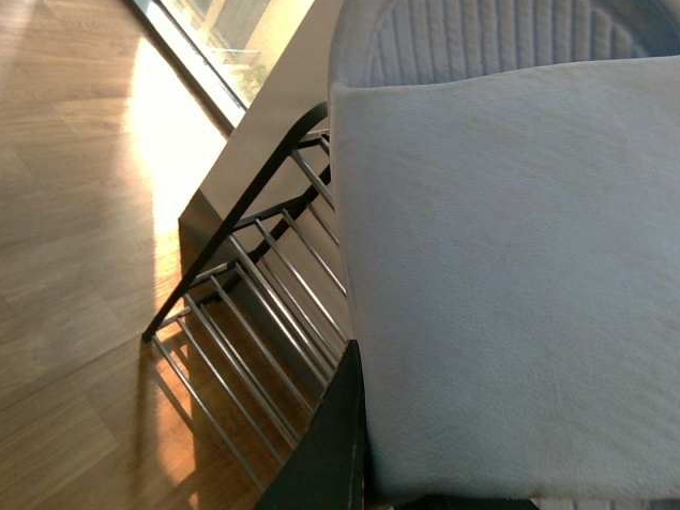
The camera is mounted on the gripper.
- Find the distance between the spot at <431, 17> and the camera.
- 0.109m, roughly.
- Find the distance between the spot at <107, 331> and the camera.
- 0.644m, roughly.
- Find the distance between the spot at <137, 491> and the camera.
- 0.546m, roughly.
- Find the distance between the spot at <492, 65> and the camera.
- 0.111m, roughly.
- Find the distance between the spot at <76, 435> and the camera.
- 0.537m, roughly.
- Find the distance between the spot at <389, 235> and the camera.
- 0.078m, roughly.
